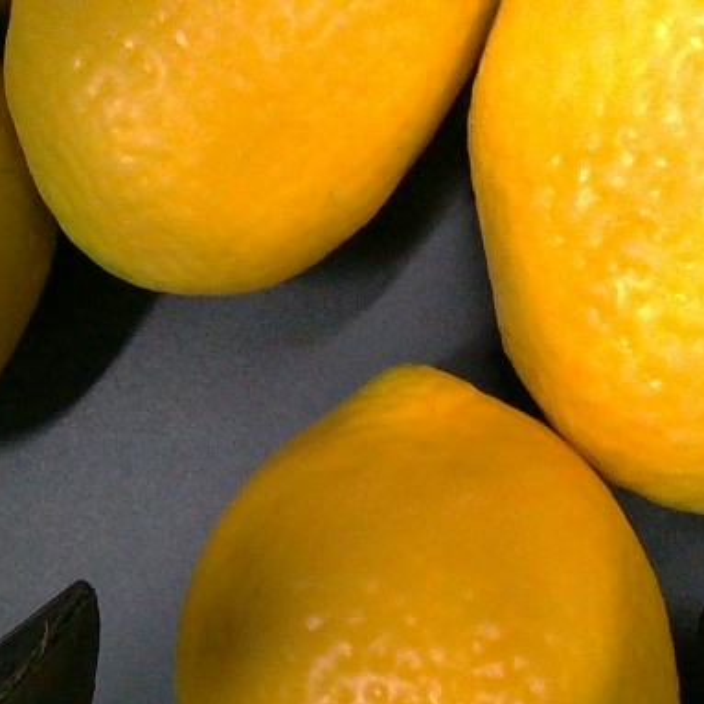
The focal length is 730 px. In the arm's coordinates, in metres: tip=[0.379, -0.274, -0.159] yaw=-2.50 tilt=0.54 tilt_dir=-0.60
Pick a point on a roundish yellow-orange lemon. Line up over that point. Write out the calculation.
Roundish yellow-orange lemon: pixel (429, 642)
Spot straight below the gripper: (396, 614)
Offset right in the image ~ 0.006 m
Offset up in the image ~ 0.004 m
Image right, in the arm's axes = (cos(yaw), sin(yaw)) = (cos(-2.50), sin(-2.50)) = (-0.801, -0.598)
Image up, in the arm's axes = (-sin(yaw), cos(yaw)) = (0.598, -0.801)
Move = offset right * image right + offset up * image up = 0.006 * (-0.801, -0.598) + 0.004 * (0.598, -0.801) = (-0.002, -0.007) m
Target = tip + move = (0.379, -0.274) + (-0.002, -0.007) = (0.377, -0.281) m
Distance to move = sqrt((-0.002)**2 + (-0.007)**2) = 0.007 m
Lined up before the move (within 0.02 m)? 0.007 < 0.02, so yes
